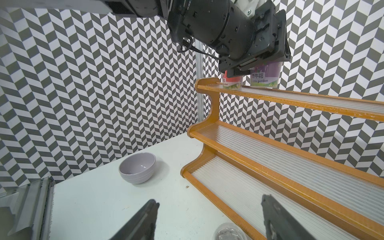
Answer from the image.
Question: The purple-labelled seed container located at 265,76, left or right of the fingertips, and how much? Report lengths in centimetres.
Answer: right: 12

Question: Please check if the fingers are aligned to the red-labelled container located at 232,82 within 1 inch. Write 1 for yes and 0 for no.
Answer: 0

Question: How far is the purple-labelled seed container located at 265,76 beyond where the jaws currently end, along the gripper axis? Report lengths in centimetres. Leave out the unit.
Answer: 19

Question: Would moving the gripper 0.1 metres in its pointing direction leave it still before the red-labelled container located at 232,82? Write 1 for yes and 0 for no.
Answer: 1

